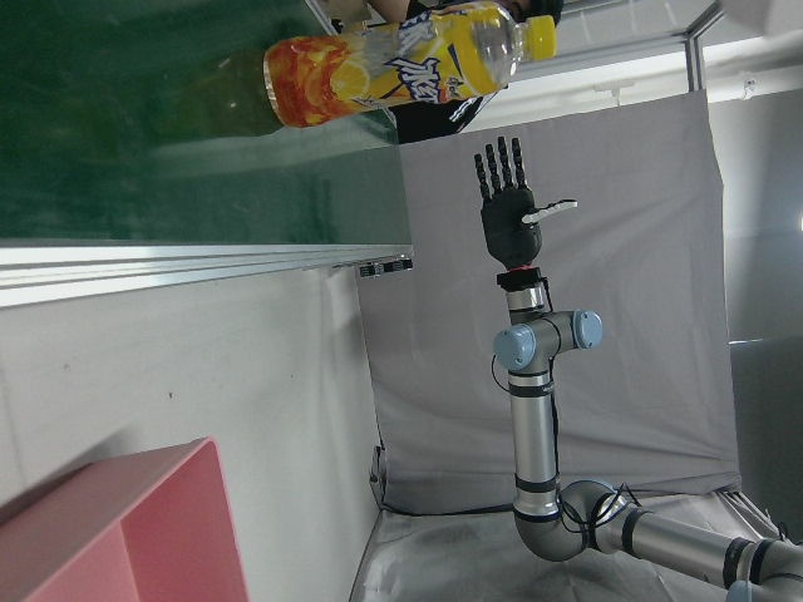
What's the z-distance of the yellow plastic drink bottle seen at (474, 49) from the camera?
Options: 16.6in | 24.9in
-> 16.6in
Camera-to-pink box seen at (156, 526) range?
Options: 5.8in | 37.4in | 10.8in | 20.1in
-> 20.1in
